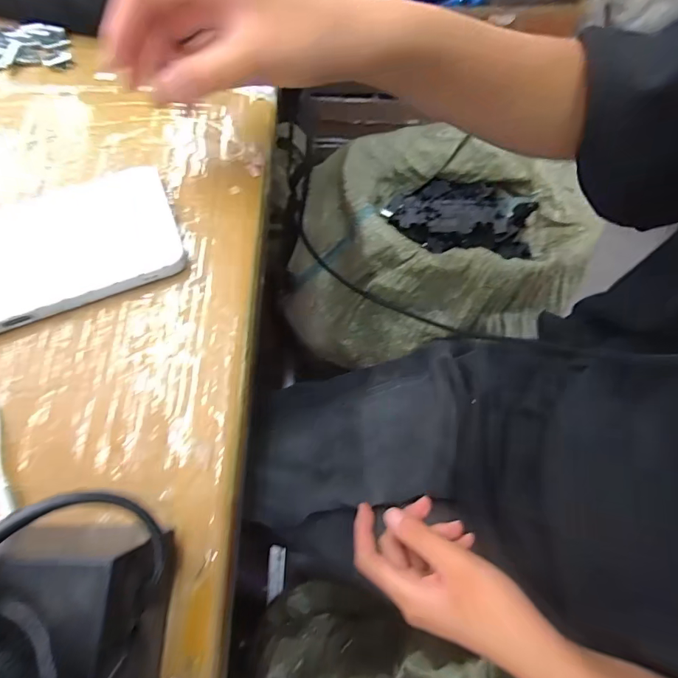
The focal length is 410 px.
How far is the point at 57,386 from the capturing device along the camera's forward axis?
8.24 inches

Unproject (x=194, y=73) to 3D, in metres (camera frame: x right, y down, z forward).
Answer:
(-0.076, -0.136, 0.219)

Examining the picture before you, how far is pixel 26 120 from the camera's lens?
11.12 inches

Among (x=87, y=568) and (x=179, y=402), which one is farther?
(x=179, y=402)

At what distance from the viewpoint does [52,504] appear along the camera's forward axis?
140mm

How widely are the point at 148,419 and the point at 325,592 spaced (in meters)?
0.56

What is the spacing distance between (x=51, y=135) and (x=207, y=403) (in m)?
0.23

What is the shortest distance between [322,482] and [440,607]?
0.587 ft

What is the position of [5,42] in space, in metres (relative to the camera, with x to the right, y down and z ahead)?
(-0.253, -0.223, 0.304)

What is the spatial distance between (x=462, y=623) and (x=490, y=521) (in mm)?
158

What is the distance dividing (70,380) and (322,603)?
1.872 ft

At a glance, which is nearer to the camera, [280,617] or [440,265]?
[440,265]

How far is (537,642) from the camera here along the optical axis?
22.5 cm

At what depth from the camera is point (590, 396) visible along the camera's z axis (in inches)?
13.16

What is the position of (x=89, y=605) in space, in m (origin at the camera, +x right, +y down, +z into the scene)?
(-0.089, 0.095, 0.130)

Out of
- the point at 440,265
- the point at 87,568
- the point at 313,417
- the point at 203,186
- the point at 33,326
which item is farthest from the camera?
the point at 440,265

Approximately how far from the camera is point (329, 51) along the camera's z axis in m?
0.22

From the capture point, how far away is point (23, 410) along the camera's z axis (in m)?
0.20

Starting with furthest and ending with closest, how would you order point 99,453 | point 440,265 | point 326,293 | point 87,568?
point 326,293, point 440,265, point 99,453, point 87,568

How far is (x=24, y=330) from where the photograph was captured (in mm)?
218

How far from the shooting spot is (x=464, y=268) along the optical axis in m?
0.48

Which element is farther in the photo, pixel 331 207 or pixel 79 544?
pixel 331 207

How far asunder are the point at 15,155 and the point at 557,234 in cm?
59.3
